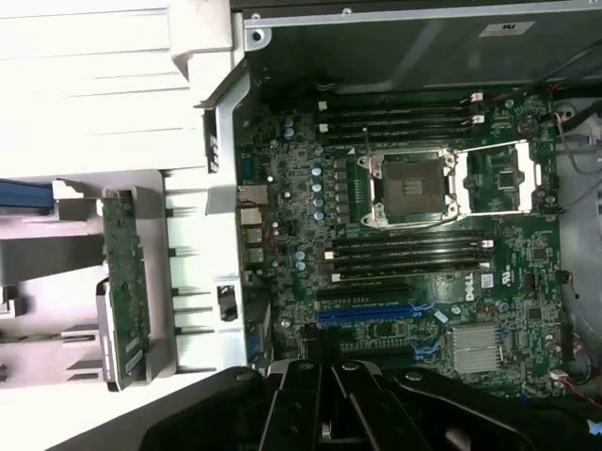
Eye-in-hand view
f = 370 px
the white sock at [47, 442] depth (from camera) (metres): not in this picture
